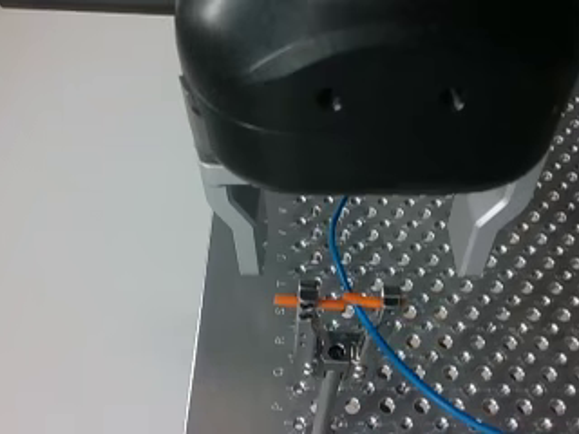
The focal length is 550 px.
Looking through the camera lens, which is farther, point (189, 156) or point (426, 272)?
point (189, 156)

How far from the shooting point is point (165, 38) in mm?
519

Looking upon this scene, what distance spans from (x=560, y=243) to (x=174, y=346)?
0.890 ft

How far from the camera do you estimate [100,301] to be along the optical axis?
1.154 ft

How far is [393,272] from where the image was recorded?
1.204ft

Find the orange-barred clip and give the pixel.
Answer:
(335, 301)

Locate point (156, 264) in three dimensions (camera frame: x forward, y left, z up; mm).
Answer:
(368, 88, -32)

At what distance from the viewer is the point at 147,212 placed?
0.395 meters

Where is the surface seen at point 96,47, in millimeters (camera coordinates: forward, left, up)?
(505, 170, 150)

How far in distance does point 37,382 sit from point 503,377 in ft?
0.892

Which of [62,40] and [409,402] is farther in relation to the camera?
[62,40]

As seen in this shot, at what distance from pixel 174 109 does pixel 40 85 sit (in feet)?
0.376

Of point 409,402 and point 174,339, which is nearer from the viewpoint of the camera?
point 409,402

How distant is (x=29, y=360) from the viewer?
1.078 feet

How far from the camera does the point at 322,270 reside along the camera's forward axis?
0.364m

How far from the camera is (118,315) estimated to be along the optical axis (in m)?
0.346

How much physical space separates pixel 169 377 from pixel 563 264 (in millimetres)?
270

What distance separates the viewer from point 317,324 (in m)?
0.182
